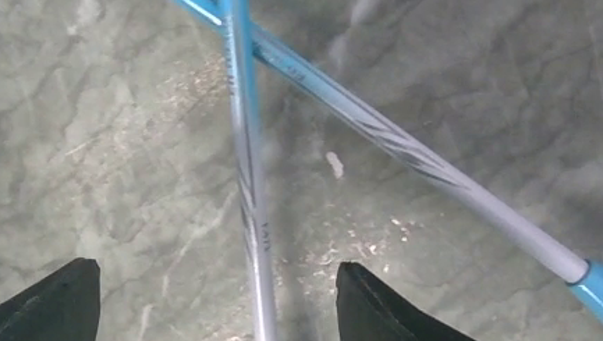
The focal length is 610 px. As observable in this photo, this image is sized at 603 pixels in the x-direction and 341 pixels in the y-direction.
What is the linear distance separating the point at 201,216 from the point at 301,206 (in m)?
0.032

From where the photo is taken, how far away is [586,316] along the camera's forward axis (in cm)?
17.8

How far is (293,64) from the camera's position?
150mm

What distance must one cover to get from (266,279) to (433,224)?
0.050m

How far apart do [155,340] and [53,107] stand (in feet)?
0.286

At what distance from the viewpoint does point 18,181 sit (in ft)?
0.639

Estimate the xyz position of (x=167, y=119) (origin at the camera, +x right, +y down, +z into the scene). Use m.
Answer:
(-0.040, -0.015, 0.179)

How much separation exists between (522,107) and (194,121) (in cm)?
9.0

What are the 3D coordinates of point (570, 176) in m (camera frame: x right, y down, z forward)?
(0.070, 0.002, 0.166)

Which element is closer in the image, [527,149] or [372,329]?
[372,329]

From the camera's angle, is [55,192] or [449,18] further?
[55,192]

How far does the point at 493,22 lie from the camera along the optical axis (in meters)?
0.157

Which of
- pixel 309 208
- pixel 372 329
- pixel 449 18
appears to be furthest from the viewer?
pixel 309 208

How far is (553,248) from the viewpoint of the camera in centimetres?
15.5

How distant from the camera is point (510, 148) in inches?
6.53

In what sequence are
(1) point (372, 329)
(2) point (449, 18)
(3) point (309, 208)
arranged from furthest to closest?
(3) point (309, 208) > (2) point (449, 18) > (1) point (372, 329)

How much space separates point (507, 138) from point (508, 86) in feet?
0.045

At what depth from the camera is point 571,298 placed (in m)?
0.177

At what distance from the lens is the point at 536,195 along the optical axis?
16.9cm

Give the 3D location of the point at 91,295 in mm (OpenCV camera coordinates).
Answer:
(-48, 29, 134)

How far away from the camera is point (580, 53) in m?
0.156

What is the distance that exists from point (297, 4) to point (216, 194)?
2.39 inches

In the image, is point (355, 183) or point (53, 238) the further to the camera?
point (53, 238)
